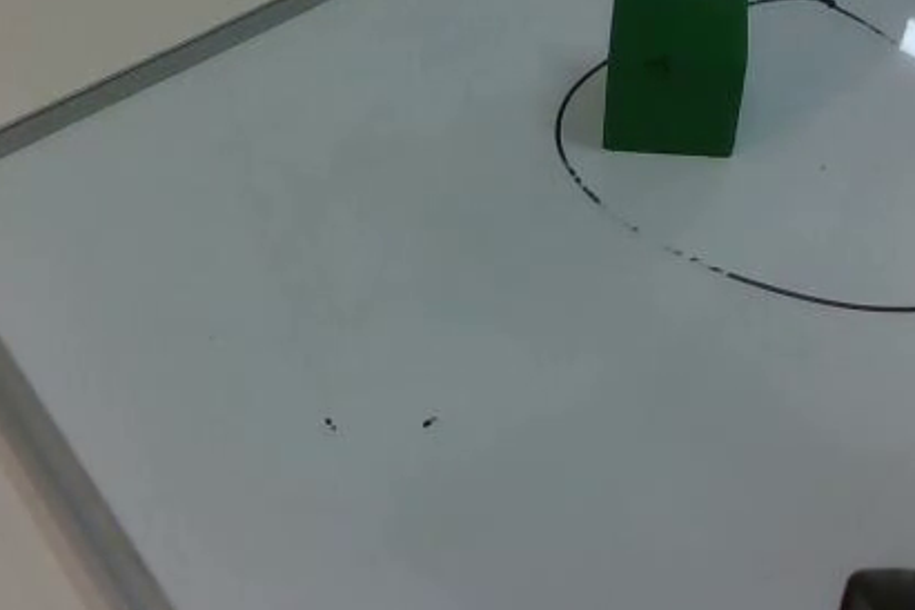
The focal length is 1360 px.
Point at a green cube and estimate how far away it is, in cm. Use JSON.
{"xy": [677, 25], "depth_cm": 50.5}
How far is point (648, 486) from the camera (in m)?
0.439
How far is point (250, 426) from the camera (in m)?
0.464
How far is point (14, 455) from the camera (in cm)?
46.4
